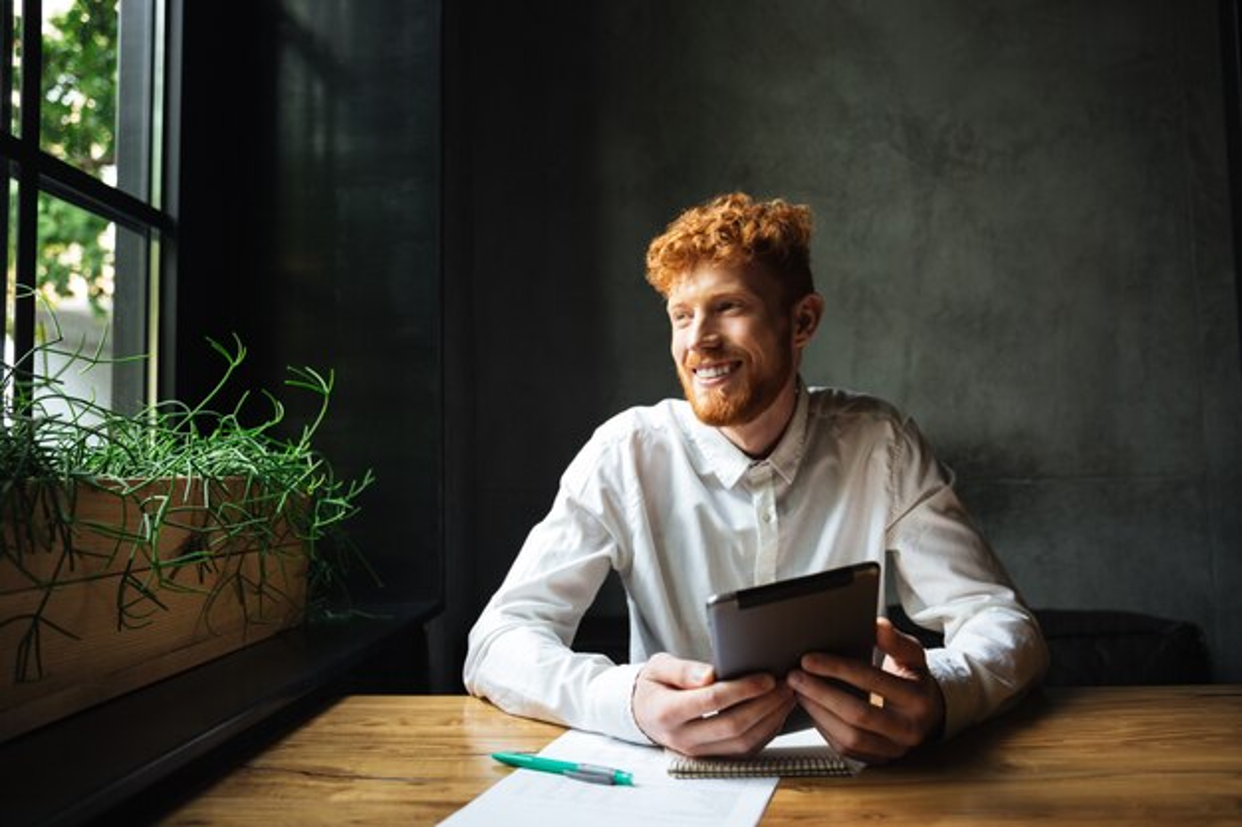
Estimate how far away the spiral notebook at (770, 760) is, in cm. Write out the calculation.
Edge pixels: (665, 767), (859, 764)
Real span across the view ≈ 20.6 cm
Apparent span = √((859 - 665)² + (767 - 764)²) = 194 px
Focal length ≈ 1000 px
Depth = focal length · real span / apparent span = 1000 · 20.6 / 194 = 106.2 cm
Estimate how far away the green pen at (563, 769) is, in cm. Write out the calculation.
Edge pixels: (491, 756), (634, 781)
Real span across the view ≈ 15.0 cm
Apparent span = √((634 - 491)² + (781 - 756)²) = 145 px
Depth = focal length · real span / apparent span = 1000 · 15.0 / 145 = 103.4 cm
